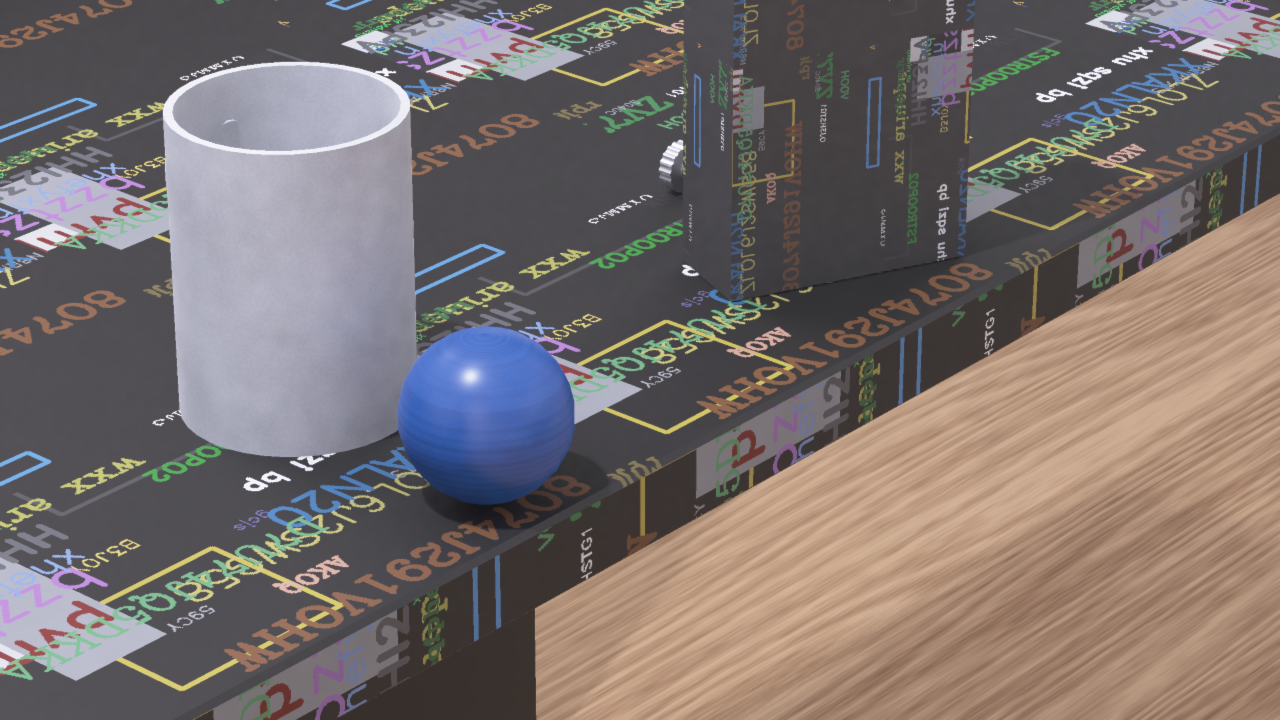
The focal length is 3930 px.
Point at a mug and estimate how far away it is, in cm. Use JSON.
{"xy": [291, 256], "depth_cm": 125.9}
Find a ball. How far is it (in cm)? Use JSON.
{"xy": [486, 415], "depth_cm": 122.6}
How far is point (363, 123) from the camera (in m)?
1.31
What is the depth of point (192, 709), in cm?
114.6
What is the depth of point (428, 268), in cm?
142.6
